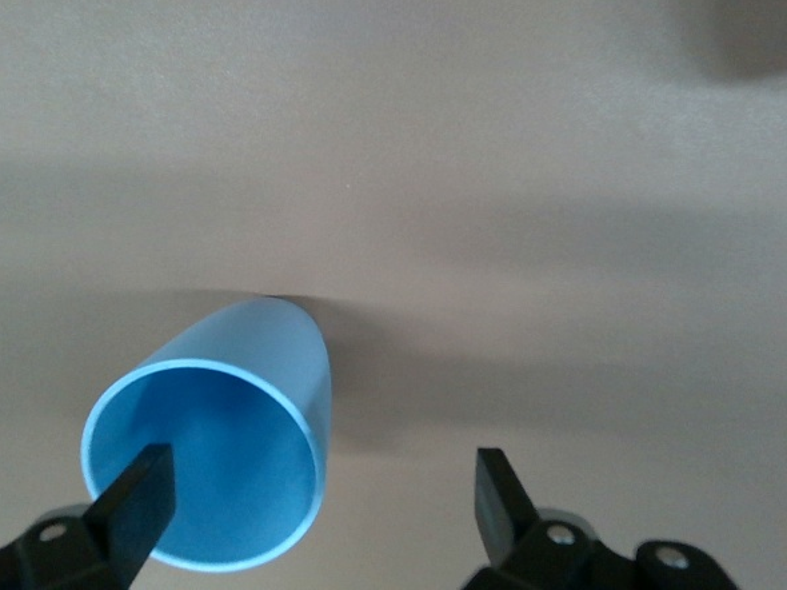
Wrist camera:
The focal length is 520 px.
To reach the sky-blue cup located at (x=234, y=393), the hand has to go left.
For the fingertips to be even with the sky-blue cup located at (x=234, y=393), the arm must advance 9.6 cm.
